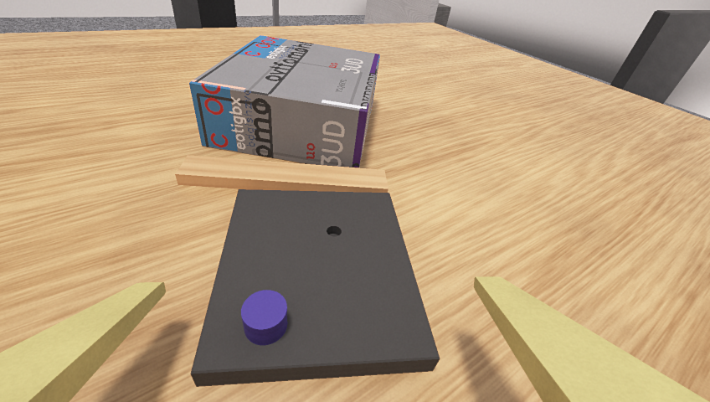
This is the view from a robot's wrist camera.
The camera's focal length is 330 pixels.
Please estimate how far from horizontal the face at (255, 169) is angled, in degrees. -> 0
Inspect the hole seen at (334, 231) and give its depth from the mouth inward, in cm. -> 0.5
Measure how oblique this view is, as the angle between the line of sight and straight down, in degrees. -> 51
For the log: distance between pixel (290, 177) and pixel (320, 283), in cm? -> 7.1
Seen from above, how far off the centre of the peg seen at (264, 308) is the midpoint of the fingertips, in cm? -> 1.6
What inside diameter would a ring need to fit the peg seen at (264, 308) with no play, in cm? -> 1.4
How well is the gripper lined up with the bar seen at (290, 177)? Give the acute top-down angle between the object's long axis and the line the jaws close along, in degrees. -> 1
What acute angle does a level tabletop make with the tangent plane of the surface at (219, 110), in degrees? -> 90
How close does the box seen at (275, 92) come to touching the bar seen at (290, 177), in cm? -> 0.5
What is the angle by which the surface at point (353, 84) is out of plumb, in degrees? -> 90
